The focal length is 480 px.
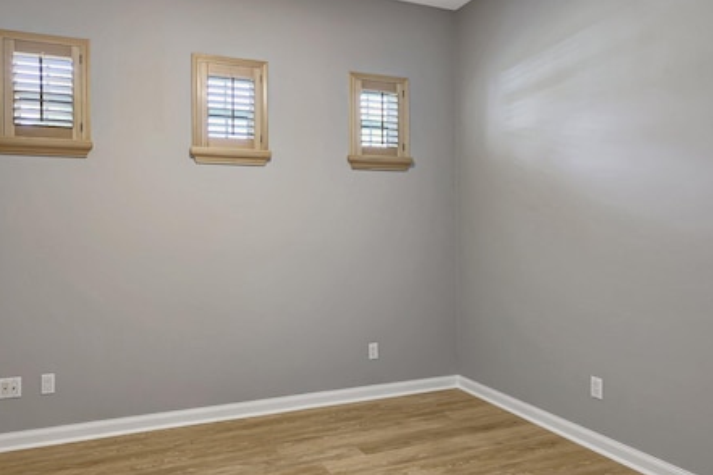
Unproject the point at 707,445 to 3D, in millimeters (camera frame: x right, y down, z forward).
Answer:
(1614, 973, 2356)

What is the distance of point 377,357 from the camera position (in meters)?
3.64

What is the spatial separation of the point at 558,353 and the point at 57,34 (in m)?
3.60

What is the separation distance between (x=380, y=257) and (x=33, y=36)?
264 centimetres

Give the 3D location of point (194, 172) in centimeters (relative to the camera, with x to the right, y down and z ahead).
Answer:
(-107, -42, 308)

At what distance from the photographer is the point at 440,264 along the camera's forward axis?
392cm

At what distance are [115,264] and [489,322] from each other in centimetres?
266

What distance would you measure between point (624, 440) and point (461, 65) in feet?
9.24

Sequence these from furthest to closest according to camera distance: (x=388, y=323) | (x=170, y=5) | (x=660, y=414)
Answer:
(x=388, y=323) → (x=170, y=5) → (x=660, y=414)

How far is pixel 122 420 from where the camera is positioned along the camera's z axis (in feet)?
9.22

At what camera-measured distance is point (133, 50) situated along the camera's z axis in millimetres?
2929

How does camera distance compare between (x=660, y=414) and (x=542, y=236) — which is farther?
(x=542, y=236)

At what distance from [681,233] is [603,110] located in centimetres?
81

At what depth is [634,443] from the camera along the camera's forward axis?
2654mm

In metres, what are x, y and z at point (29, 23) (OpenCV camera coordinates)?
(-1.90, -1.24, 2.68)

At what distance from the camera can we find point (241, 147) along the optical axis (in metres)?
3.21

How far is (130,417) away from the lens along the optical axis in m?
2.83

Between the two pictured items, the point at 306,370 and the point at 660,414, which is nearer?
the point at 660,414

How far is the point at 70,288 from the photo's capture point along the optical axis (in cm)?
273

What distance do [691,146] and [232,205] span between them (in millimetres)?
2515

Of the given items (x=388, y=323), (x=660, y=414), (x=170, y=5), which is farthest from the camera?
(x=388, y=323)

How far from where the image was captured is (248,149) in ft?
10.5
